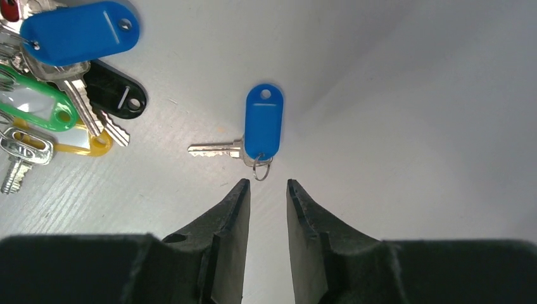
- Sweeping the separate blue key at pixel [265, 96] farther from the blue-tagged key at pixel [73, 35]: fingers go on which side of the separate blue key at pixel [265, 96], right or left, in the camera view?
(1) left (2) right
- 1
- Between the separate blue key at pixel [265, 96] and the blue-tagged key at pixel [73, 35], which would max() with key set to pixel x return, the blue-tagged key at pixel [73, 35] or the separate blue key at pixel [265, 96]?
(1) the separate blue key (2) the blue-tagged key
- 1
